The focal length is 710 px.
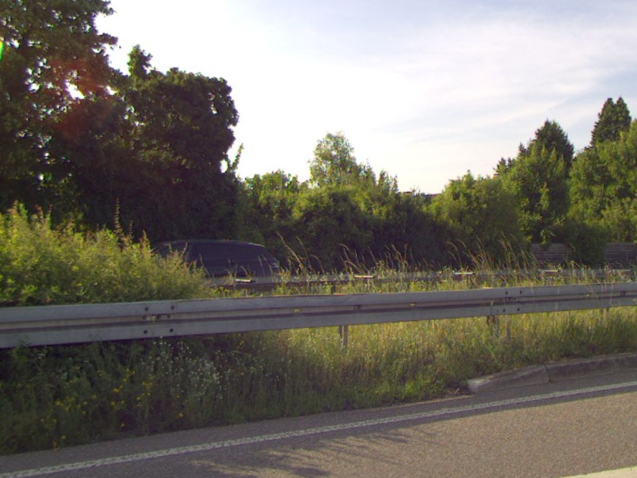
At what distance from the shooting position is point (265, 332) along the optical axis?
7056mm

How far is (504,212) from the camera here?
33673 millimetres

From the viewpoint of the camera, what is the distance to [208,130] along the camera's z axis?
25.4 m

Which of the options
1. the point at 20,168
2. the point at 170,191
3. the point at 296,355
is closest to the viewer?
the point at 296,355

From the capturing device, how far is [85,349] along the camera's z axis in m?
5.75

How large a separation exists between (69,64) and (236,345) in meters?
19.1

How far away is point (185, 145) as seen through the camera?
25.3 metres

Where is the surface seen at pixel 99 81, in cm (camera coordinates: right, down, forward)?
(-723, -501, 2354)

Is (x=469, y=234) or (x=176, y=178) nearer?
(x=176, y=178)

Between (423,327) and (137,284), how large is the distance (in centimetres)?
309

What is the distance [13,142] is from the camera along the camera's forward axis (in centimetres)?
2195

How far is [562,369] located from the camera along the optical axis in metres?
7.18

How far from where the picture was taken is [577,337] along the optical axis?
7.95 metres

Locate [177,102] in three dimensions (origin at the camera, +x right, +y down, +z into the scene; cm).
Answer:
(-497, -464, 2511)

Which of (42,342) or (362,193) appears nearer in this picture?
(42,342)

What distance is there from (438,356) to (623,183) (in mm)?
47200

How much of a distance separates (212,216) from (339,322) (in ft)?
65.4

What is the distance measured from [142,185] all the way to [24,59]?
18.0ft

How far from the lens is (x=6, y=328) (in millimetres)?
5427

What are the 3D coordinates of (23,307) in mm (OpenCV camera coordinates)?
(-2247, 504, 5457)

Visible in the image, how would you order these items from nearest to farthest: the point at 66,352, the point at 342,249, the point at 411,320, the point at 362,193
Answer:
the point at 66,352 < the point at 411,320 < the point at 342,249 < the point at 362,193

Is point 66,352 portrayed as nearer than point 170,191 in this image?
Yes

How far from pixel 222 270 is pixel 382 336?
131 inches
